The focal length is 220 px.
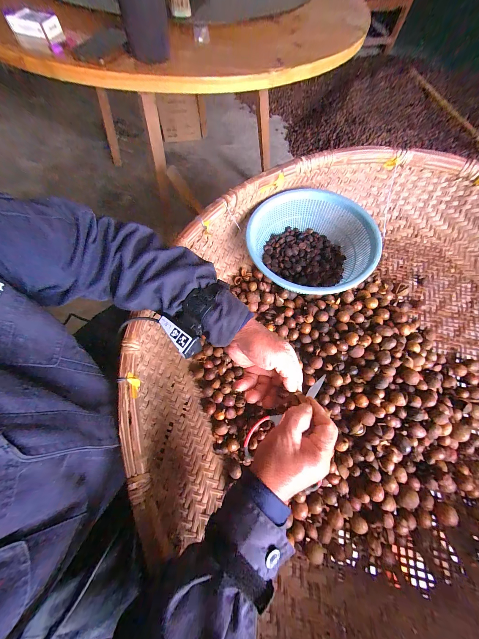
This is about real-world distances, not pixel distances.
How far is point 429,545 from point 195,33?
1.273 meters

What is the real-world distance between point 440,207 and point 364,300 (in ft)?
1.160

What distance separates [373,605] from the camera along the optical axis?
1.078 ft

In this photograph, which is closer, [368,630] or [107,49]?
[368,630]

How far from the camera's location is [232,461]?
41.8 centimetres

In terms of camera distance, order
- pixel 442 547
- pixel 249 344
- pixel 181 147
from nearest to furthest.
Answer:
1. pixel 249 344
2. pixel 442 547
3. pixel 181 147

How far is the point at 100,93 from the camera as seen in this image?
125.2 cm

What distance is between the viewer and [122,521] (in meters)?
0.350

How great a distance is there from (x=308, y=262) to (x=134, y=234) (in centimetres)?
37.7

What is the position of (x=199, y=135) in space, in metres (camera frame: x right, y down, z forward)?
(-0.291, -1.328, 1.609)

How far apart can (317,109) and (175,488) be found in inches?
106.44

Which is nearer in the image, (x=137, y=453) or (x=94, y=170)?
(x=137, y=453)

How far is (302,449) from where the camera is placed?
246 mm

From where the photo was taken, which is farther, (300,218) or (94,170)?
(94,170)

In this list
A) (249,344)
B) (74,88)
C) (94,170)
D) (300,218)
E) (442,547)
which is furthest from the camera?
(94,170)

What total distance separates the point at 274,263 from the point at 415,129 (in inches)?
84.94

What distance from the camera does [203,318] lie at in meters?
0.299

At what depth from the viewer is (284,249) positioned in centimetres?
54.2

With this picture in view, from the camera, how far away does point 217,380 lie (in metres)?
0.457

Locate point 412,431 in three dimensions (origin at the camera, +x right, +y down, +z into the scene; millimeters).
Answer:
(300, 194, 386)

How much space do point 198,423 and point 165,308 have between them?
0.798ft

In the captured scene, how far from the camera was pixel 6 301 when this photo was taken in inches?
8.35

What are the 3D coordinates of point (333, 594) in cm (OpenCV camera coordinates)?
(14.0, 41.0, 33.2)
